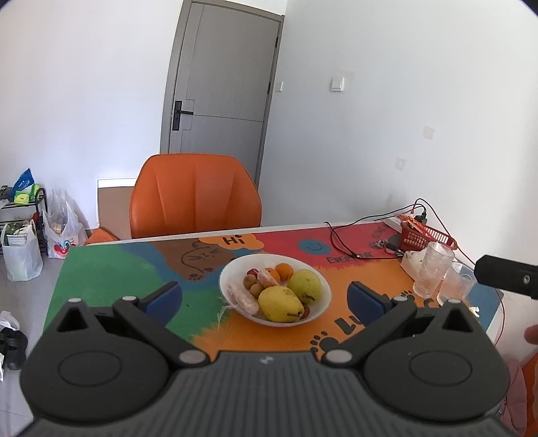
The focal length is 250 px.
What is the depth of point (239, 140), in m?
2.01
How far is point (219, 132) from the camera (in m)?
1.90
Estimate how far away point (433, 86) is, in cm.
74.8
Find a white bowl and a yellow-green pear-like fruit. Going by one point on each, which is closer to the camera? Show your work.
White bowl: at (234, 272), depth ≈ 46.3 cm
Yellow-green pear-like fruit: at (279, 302), depth ≈ 36.0 cm
Compare the depths: 36.0 < 46.3
Answer: yellow-green pear-like fruit
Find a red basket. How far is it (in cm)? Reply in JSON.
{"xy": [413, 240], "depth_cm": 71.1}
